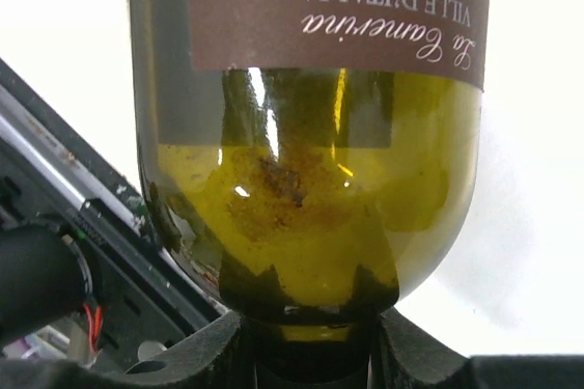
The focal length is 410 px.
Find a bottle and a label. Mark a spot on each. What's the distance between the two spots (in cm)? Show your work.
Bottle: pixel (307, 114), depth ≈ 6.8 cm
Label: pixel (416, 29), depth ≈ 6.9 cm
Gap in the image plane ≈ 2.4 cm
Depth gap = 6.9 - 6.8 = 0.1 cm
Straight-line distance = sqrt(gap in the image plane^2 + depth gap^2) = sqrt(2.4^2 + 0.1^2) = 2.4 cm
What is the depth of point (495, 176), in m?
0.166
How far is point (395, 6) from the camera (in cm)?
6.7
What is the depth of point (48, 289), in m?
0.233
